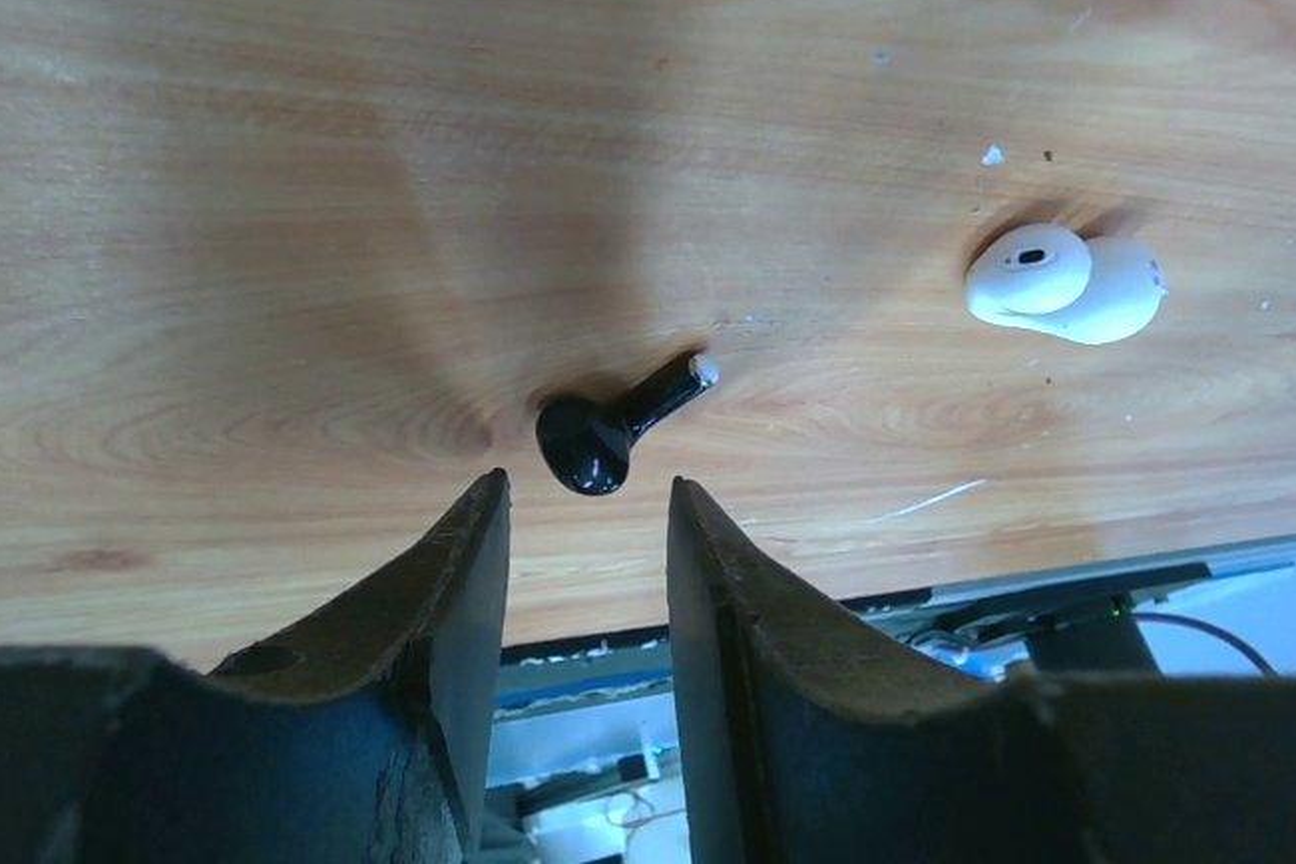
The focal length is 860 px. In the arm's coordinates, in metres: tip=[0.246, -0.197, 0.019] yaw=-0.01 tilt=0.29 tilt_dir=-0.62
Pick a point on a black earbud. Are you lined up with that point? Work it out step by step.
Black earbud: at (588, 431)
Spot straight below the gripper: (572, 436)
Gap right in the picture ≈ 0.001 m
Gap up in the picture ≈ 0.015 m
Picture right, in the arm's axes = (cos(yaw), sin(yaw)) = (cos(-0.01), sin(-0.01)) = (1.000, -0.010)
Picture up, in the arm's axes = (-sin(yaw), cos(yaw)) = (0.010, 1.000)
Move = gap right · picture right + gap up · picture up = 0.001 · (1.000, -0.010) + 0.015 · (0.010, 1.000) = (0.001, 0.015) m
Goal = tip + move = (0.246, -0.197) + (0.001, 0.015) = (0.247, -0.182) m
Length of the move = √(0.001² + 0.015²) = 0.015 m
Lined up (within 0.02 m)? 0.015 < 0.02, so yes
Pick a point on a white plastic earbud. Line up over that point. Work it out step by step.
White plastic earbud: at (1074, 287)
Spot straight below the gripper: (572, 436)
Gap right in the picture ≈ 0.070 m
Gap up in the picture ≈ 0.042 m
Picture right, in the arm's axes = (cos(yaw), sin(yaw)) = (cos(-0.01), sin(-0.01)) = (1.000, -0.010)
Picture up, in the arm's axes = (-sin(yaw), cos(yaw)) = (0.010, 1.000)
Move = gap right · picture right + gap up · picture up = 0.070 · (1.000, -0.010) + 0.042 · (0.010, 1.000) = (0.070, 0.041) m
Goal = tip + move = (0.246, -0.197) + (0.070, 0.041) = (0.316, -0.156) m
Length of the move = √(0.070² + 0.041²) = 0.081 m
Lined up before moving (within 0.02 m)? 0.081 ≥ 0.02, so no
